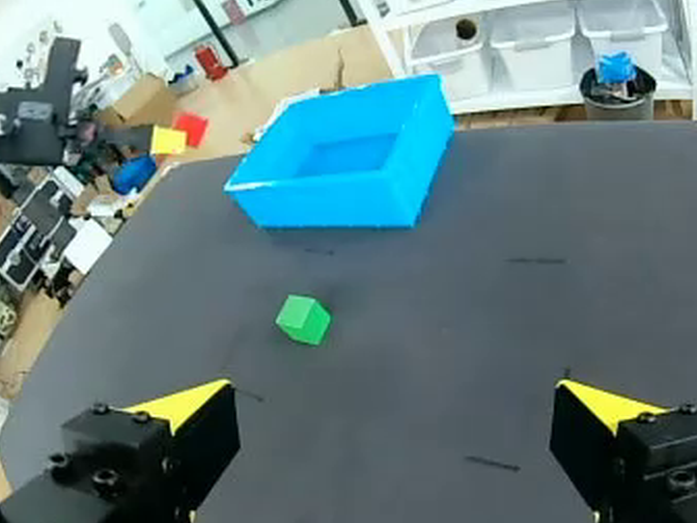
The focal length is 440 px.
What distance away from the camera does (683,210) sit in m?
0.272

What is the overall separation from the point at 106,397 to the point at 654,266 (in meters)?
0.595

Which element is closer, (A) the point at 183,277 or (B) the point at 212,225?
(A) the point at 183,277

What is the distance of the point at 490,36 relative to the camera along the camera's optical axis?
136.4cm

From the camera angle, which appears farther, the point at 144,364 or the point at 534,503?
the point at 144,364

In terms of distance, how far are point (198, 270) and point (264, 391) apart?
0.235 metres

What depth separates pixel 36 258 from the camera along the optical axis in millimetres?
2917

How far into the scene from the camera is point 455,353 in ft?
1.010

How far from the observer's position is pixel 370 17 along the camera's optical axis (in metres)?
1.430

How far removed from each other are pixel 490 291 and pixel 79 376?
1.880 ft

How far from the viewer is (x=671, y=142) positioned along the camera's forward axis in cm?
31.8

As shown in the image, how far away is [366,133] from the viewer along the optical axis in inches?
21.50

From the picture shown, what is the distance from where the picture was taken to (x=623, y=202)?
1.014ft

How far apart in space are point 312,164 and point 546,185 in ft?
1.033

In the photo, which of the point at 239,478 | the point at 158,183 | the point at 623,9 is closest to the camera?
the point at 239,478

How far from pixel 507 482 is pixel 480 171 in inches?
11.68

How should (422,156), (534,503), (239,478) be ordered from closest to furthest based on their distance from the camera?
1. (534,503)
2. (239,478)
3. (422,156)

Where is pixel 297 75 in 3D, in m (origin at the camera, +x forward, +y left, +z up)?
(2.975, 0.399, 1.332)

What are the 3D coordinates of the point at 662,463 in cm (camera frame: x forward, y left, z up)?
(6.3, -5.9, -4.2)

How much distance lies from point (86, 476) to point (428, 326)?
0.288 m

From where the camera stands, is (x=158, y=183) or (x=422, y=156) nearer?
(x=422, y=156)

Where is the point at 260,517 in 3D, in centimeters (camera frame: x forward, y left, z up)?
(29.4, 7.4, -19.7)

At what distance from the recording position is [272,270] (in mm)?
473
